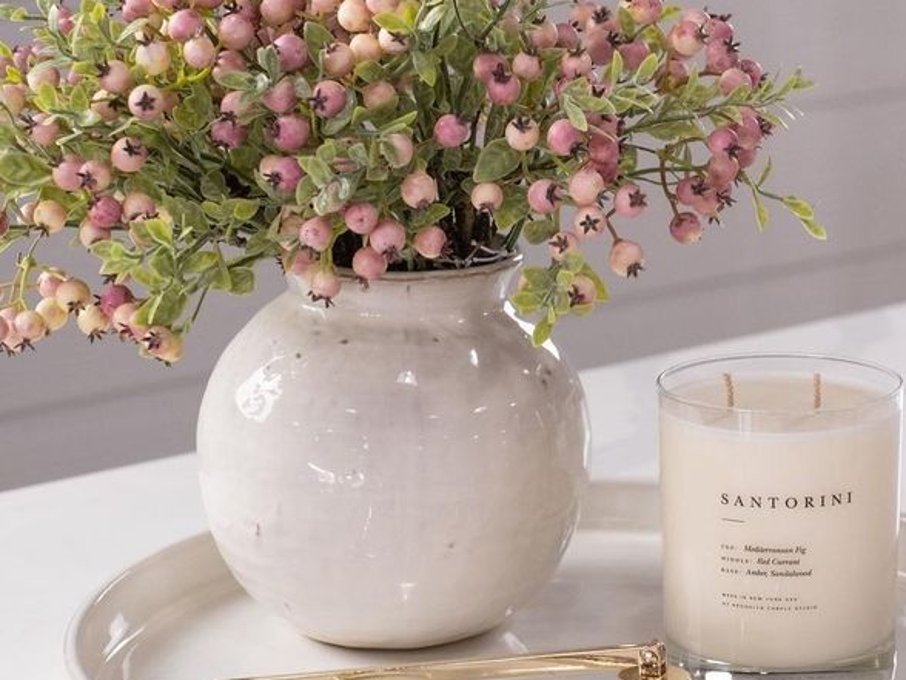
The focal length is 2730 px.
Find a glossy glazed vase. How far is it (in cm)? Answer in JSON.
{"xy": [392, 458], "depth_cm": 96.4}
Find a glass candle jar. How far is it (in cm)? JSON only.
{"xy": [781, 528], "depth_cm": 93.8}
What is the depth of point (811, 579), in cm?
93.6
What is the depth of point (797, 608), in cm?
93.8
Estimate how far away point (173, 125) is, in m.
0.928
